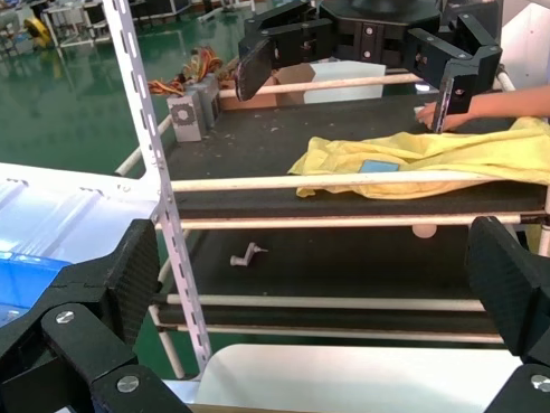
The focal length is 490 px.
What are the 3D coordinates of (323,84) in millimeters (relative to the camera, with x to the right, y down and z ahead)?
(194, -486, 1942)

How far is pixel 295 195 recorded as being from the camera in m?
1.321

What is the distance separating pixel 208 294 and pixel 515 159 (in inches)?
40.33

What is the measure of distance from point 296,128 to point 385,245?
54.2 cm

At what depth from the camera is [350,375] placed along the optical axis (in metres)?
0.746

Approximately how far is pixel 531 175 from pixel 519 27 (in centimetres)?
146.4

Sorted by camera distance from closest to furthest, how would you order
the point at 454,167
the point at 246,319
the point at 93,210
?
the point at 93,210 → the point at 454,167 → the point at 246,319

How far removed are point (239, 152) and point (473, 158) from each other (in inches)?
28.31

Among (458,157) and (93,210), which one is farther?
(458,157)

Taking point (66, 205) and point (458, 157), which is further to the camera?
point (458, 157)

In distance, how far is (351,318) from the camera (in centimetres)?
156.8

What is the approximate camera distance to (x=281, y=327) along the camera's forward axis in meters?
1.561

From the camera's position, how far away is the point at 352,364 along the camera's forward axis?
760 millimetres

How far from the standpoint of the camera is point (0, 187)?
0.681 metres

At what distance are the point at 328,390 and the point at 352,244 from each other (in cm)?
111.2

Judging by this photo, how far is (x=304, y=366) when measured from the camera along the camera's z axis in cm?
75.7

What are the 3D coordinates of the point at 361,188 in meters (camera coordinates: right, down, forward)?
(0.223, -0.046, 1.249)

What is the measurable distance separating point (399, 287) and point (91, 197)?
1191 mm

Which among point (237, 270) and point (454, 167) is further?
point (237, 270)

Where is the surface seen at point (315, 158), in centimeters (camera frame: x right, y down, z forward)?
(11.8, -13.8, 140.6)

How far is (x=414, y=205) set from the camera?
1223mm

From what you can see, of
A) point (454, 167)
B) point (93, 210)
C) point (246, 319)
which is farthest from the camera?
point (246, 319)

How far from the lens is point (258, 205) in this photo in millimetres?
1288
